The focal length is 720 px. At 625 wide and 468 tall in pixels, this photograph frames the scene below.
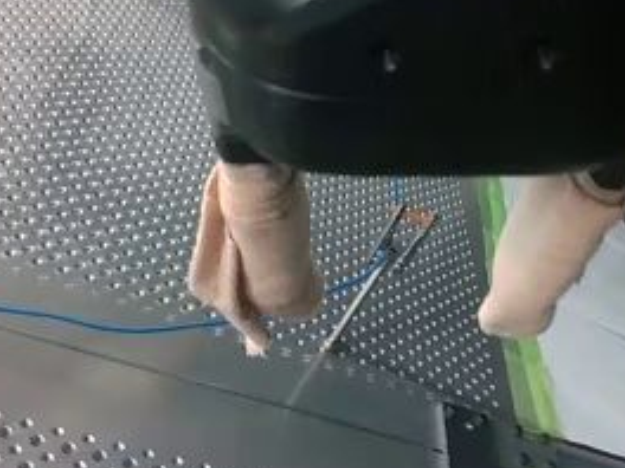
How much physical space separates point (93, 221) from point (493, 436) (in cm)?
39.9

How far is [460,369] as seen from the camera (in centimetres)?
68.3

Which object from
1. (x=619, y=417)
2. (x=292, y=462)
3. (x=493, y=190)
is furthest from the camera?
(x=493, y=190)

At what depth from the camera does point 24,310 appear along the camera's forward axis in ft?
1.768

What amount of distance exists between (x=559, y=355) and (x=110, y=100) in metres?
0.553

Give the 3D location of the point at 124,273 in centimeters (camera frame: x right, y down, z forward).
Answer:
(-15.4, 3.2, 60.6)

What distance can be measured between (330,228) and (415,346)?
0.528 ft

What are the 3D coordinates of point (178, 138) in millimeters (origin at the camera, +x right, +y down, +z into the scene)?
(-140, -101, 771)

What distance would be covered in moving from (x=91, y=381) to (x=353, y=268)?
11.66 inches

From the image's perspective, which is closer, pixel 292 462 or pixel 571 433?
pixel 292 462

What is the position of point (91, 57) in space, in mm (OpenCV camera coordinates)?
(-241, -193, 813)

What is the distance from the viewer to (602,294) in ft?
2.998

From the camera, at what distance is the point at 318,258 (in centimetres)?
71.6

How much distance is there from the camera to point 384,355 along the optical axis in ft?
2.152

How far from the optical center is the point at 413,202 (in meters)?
0.870

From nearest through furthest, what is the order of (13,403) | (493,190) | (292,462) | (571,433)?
(13,403)
(292,462)
(571,433)
(493,190)

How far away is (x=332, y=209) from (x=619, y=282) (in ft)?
1.443

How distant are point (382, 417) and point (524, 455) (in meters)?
0.142

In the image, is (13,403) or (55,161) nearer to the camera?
(13,403)

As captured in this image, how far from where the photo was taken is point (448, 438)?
607mm

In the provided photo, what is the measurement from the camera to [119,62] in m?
0.827

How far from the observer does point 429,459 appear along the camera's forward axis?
1.932 ft
